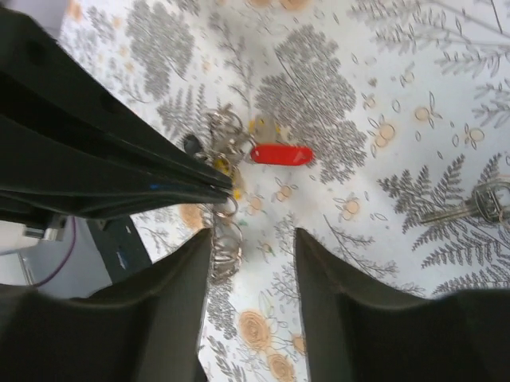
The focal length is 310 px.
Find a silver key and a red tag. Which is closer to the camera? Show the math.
Silver key: pixel (484, 204), depth ≈ 18.5 cm
Red tag: pixel (285, 154), depth ≈ 23.7 cm
Comparison: 18.5 < 23.7
Closer: silver key
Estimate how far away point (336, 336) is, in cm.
7.5
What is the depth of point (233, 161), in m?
0.313
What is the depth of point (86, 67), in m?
0.511
